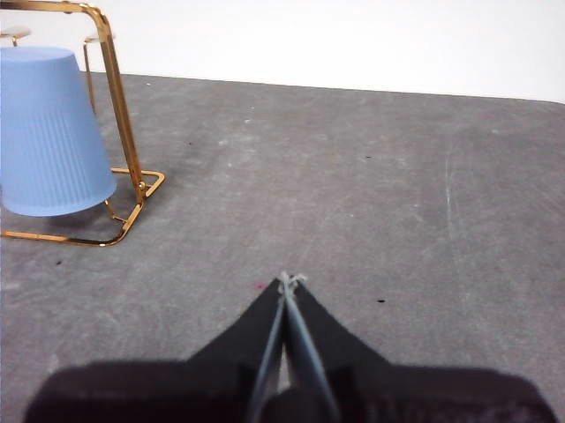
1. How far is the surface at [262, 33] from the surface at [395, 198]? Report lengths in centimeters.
Around 43.4 cm.
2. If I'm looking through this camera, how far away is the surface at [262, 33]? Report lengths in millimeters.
Estimated at 687 mm.
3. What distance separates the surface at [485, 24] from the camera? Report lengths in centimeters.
Roughly 64.9 cm from the viewpoint.
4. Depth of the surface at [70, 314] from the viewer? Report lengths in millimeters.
I'd estimate 268 mm.
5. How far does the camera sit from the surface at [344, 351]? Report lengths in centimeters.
Roughly 8.4 cm from the viewpoint.
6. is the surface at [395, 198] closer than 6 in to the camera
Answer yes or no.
no
